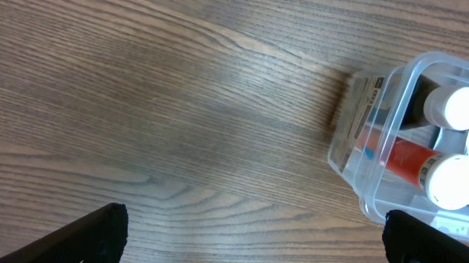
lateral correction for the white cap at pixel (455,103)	right
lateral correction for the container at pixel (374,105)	right
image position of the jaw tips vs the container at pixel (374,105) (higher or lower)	lower
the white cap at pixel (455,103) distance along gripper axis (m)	0.092
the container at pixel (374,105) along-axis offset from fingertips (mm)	130
